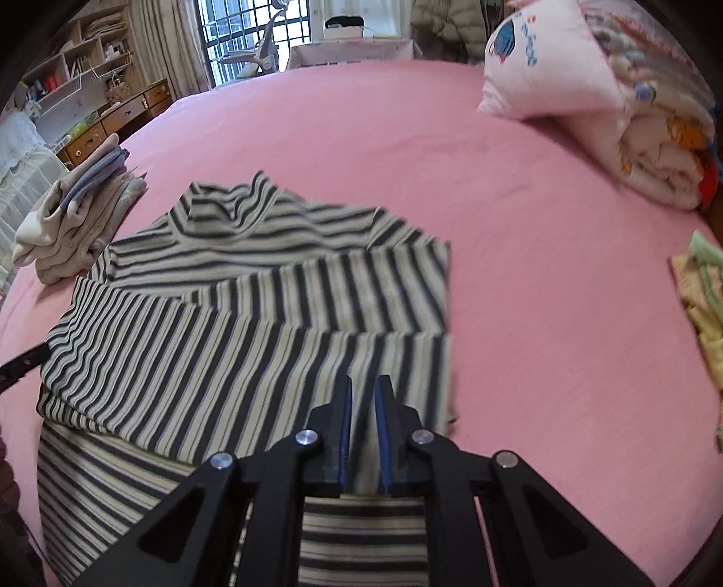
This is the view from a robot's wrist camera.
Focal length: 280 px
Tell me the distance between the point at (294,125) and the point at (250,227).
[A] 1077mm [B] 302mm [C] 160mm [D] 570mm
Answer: [B]
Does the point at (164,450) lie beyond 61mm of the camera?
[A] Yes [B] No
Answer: [A]
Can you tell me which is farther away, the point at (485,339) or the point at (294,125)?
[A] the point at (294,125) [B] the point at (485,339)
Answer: [A]
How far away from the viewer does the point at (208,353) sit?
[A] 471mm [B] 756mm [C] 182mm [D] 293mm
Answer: [C]
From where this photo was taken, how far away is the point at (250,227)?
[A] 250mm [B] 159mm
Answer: [A]
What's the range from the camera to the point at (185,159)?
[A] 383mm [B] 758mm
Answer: [A]
